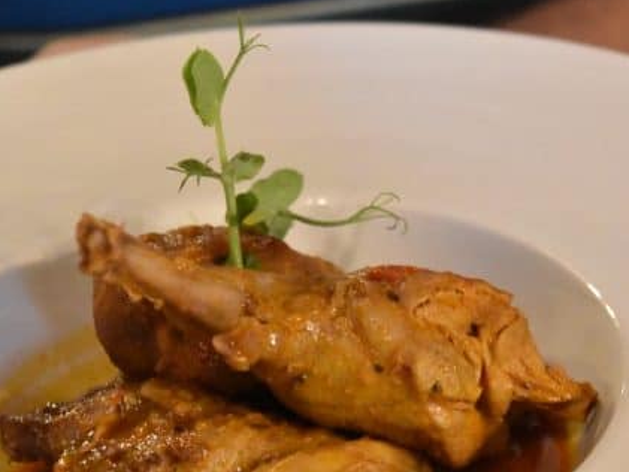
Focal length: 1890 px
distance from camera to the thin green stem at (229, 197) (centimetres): 42.9
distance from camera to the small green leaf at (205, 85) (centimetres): 42.9
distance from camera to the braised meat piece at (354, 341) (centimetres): 40.2
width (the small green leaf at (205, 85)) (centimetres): 0.9
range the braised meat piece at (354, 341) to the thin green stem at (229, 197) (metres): 0.051
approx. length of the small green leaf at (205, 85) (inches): 0.7
